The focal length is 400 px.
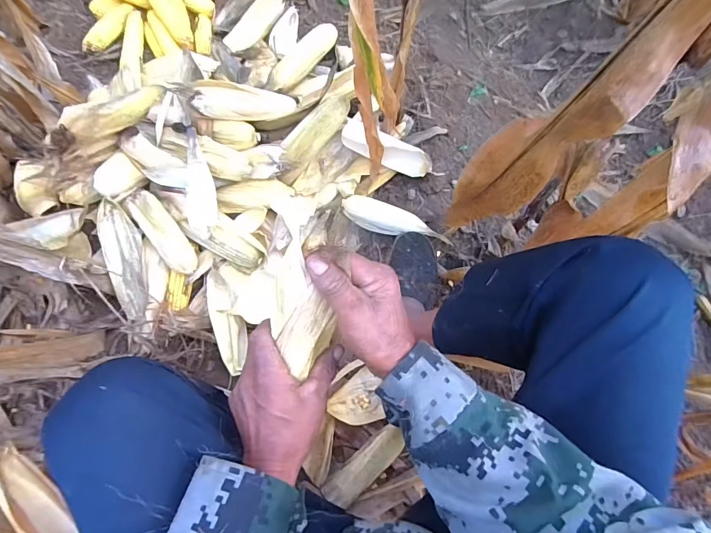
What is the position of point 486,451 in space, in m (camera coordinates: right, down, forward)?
(0.105, 0.149, 0.324)

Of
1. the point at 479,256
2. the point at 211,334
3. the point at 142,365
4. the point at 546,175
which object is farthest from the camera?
the point at 479,256

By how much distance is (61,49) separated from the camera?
101.8cm

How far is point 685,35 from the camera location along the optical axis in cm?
31.9

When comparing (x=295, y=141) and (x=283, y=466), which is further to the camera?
(x=295, y=141)

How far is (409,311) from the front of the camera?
2.372 feet

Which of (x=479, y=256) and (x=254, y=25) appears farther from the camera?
(x=254, y=25)

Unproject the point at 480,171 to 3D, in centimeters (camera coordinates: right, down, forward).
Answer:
(17.6, -13.4, 56.6)

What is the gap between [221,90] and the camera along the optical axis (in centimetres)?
79.4

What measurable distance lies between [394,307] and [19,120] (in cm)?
86.8

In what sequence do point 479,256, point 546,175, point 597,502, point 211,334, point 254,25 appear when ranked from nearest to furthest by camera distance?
point 597,502 < point 546,175 < point 211,334 < point 479,256 < point 254,25

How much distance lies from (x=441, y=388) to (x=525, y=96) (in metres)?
1.03

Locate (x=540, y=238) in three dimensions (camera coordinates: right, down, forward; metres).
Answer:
(0.280, -0.042, 0.611)

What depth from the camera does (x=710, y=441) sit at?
747 millimetres

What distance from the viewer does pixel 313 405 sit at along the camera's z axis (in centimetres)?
39.2

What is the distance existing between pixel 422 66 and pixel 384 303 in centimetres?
93.7

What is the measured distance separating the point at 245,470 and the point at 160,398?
0.361 ft

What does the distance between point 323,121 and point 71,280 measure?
0.56 meters

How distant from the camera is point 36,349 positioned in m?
0.60

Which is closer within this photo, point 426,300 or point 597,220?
point 597,220

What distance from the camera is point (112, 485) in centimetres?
32.6

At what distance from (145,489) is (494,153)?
537 mm

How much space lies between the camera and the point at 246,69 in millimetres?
891
